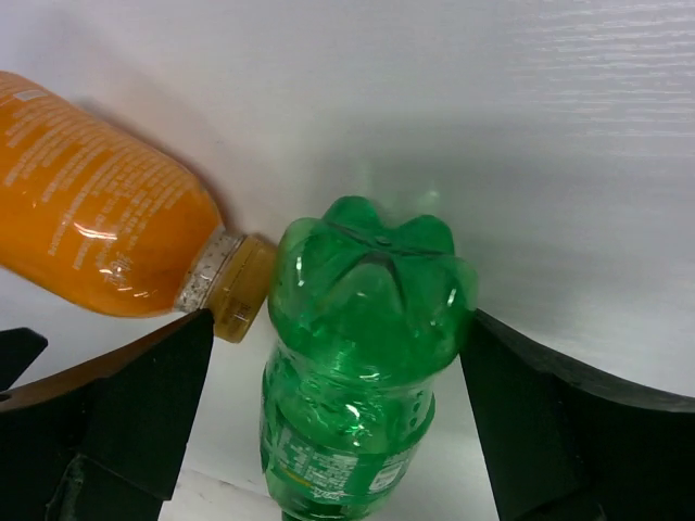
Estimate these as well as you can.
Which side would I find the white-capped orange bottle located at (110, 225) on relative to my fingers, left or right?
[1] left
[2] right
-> 1
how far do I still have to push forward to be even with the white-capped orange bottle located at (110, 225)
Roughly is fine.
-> 11 mm
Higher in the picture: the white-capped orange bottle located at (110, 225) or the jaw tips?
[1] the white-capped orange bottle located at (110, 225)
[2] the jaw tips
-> 1
